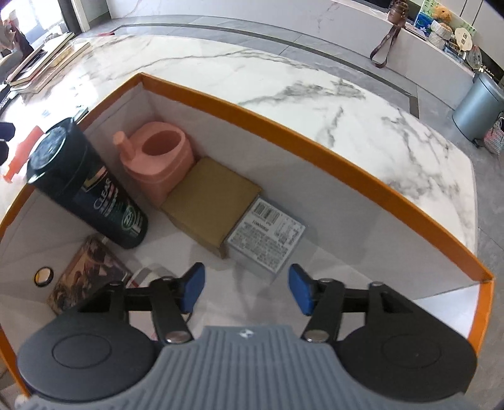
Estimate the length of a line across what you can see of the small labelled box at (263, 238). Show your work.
Physical span ≈ 4.3 cm
Edges: (239, 222), (289, 256)
Apparent span = √((289 − 239)² + (256 − 222)²) = 60 px
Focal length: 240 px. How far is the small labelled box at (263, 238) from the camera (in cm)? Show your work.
Depth = focal length × physical span ÷ apparent span = 240 × 4.3 ÷ 60 = 17.2 cm
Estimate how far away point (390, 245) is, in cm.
13.7
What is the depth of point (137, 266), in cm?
19.7
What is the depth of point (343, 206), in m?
0.139
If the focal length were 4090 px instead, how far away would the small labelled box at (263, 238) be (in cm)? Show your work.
Depth = focal length × physical span ÷ apparent span = 4090 × 4.3 ÷ 60 = 293.1 cm
